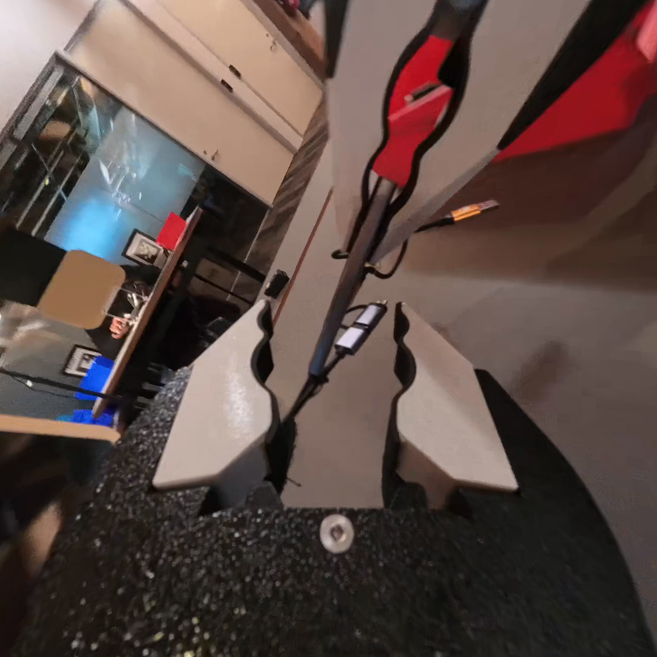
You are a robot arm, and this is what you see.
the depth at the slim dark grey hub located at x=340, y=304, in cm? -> 14.0 cm
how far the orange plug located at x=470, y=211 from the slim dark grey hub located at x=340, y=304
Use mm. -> 237 mm
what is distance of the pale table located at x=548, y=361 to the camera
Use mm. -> 195 mm
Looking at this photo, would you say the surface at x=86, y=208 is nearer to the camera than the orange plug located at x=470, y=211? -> no
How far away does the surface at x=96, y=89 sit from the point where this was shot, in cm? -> 311.9 cm
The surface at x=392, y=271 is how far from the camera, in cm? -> 35.4 cm
